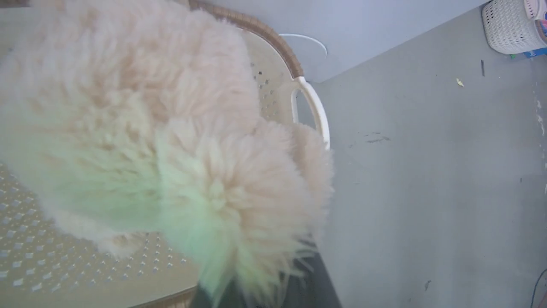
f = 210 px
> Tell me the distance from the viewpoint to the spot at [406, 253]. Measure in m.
0.493 metres
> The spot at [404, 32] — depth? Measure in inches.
8.2 inches
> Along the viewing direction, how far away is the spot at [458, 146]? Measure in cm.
62.2 centimetres
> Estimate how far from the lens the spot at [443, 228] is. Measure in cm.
56.5 centimetres
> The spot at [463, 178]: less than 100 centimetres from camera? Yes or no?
yes
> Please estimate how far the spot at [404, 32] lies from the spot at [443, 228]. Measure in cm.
60.6 centimetres
